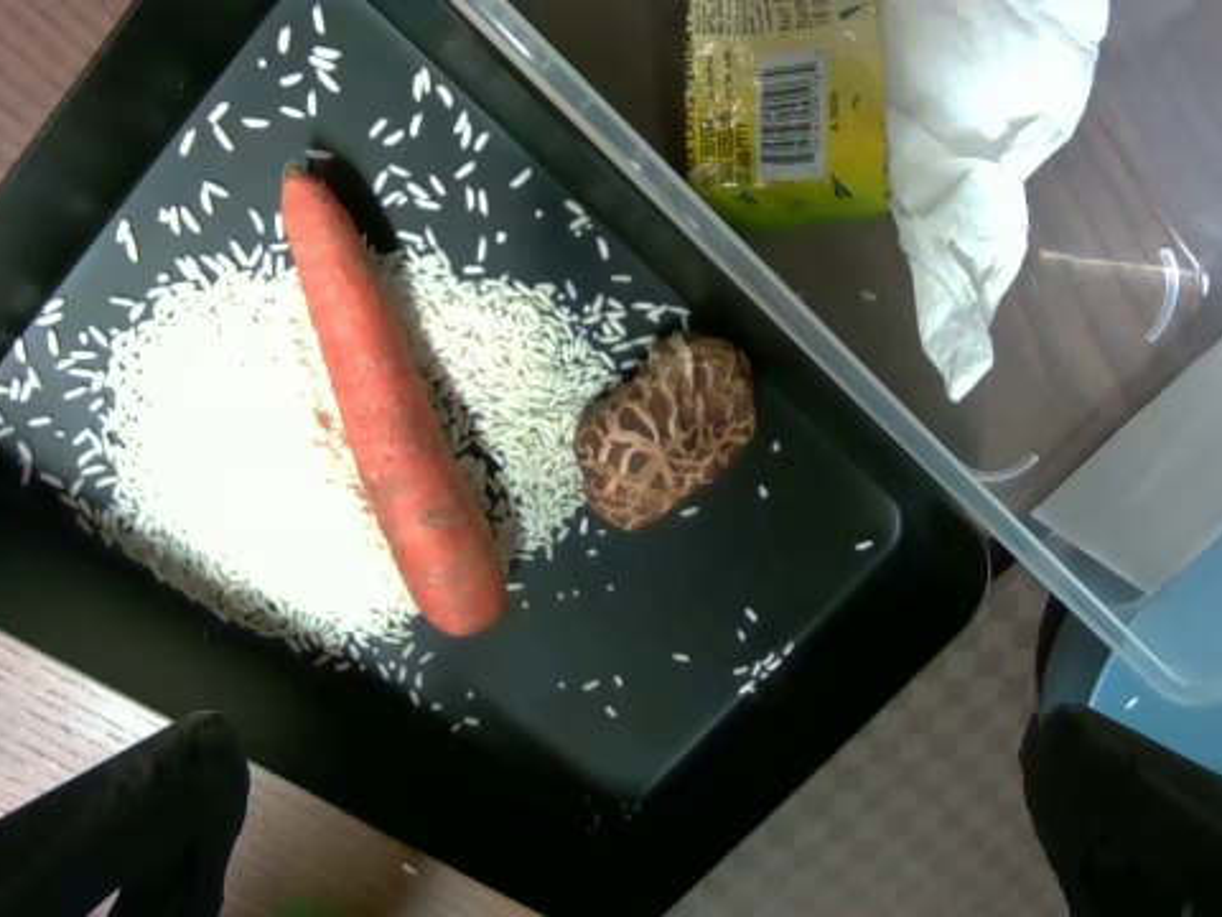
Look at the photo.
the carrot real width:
1 in
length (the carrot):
5 in
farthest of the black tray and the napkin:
the black tray
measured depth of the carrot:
9 in
